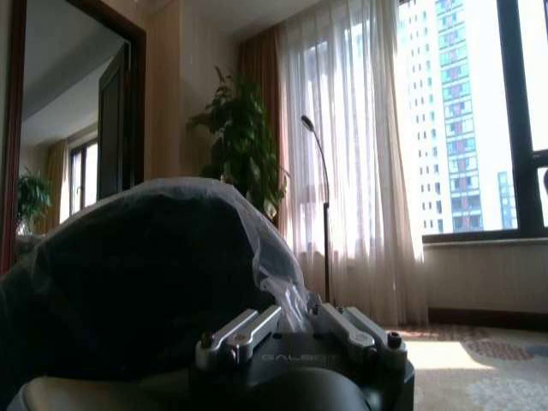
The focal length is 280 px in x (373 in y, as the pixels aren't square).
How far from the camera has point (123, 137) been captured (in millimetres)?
2474

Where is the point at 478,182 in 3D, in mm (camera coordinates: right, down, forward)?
(1640, -178, 2231)

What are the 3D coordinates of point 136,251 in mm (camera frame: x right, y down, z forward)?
(-105, 22, 208)

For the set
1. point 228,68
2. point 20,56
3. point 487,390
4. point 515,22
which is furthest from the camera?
point 228,68

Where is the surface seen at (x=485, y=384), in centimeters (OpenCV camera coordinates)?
(92.4, 57.1, 121.1)

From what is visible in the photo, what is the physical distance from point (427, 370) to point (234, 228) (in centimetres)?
151.3

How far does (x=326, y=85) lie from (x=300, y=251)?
1.272 meters

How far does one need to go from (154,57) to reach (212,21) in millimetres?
654

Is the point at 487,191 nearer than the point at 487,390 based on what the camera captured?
No

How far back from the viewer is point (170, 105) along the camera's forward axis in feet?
7.894

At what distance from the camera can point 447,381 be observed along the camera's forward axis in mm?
1264

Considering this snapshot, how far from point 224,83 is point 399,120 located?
1.621m

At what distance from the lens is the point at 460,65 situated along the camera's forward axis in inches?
92.68

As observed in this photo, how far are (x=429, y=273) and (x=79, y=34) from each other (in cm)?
350.3

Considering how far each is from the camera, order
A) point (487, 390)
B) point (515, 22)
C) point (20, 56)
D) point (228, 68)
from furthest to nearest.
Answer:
point (228, 68) > point (515, 22) > point (20, 56) > point (487, 390)

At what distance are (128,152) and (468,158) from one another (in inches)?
114.49

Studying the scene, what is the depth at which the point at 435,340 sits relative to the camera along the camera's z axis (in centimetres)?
178.8

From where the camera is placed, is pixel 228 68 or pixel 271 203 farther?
pixel 228 68

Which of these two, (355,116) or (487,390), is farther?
(355,116)

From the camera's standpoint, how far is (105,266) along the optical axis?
203 mm

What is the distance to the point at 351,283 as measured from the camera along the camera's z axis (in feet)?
8.102

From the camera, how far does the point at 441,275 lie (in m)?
2.200

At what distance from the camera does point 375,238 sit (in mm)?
2377
